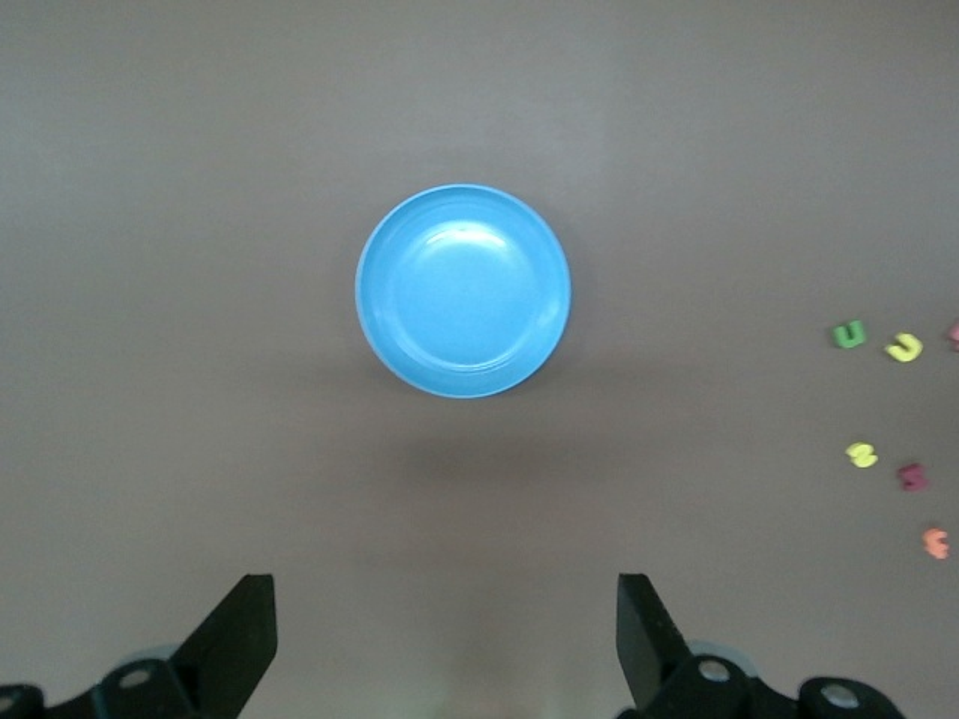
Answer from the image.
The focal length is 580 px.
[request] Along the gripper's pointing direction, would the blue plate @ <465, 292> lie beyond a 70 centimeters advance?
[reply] no
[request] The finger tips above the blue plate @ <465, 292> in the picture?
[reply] no
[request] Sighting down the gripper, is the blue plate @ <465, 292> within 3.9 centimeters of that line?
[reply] no
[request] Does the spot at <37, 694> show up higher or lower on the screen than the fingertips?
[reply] lower
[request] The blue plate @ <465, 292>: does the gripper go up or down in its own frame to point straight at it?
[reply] up
